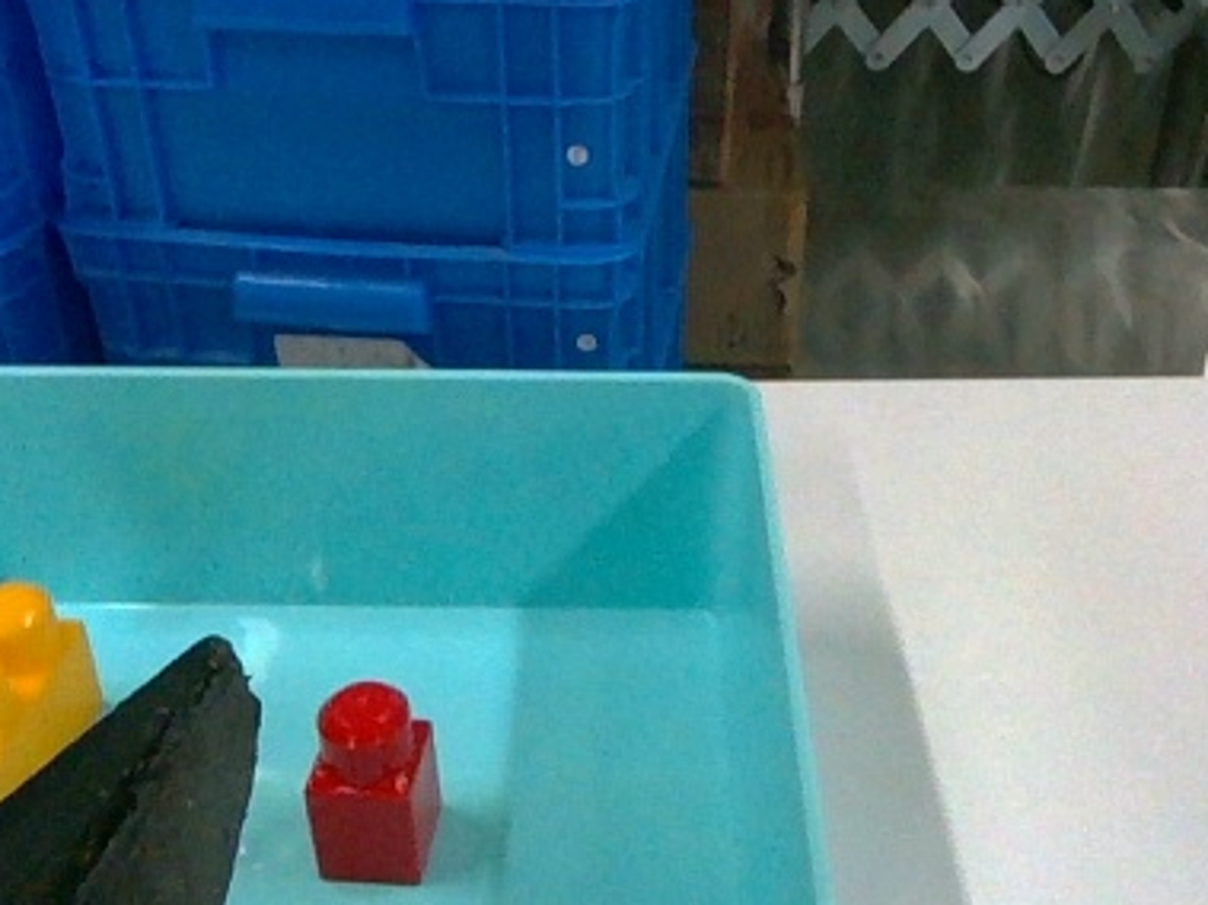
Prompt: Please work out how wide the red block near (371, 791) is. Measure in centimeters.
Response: 3.7

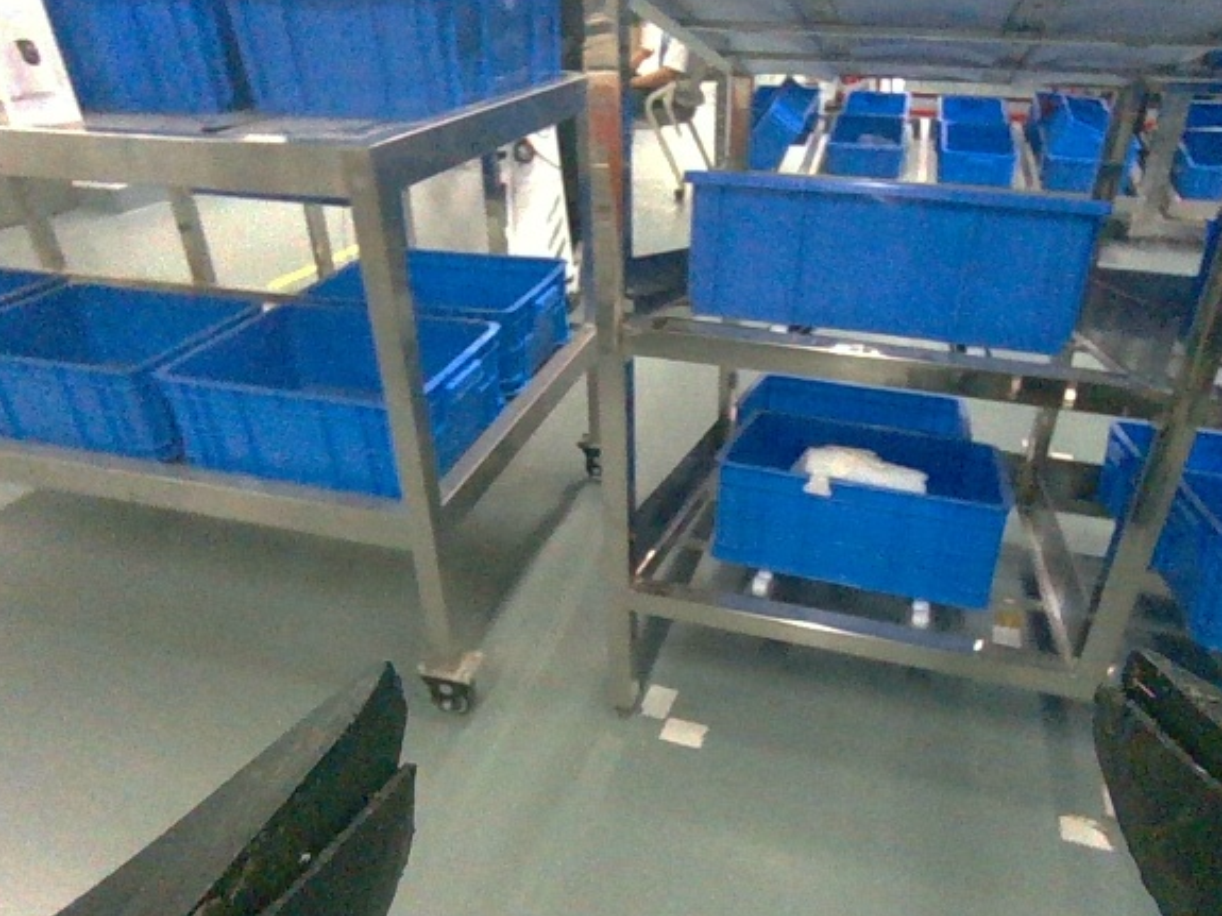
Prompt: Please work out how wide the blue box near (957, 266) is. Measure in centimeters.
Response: 16.8

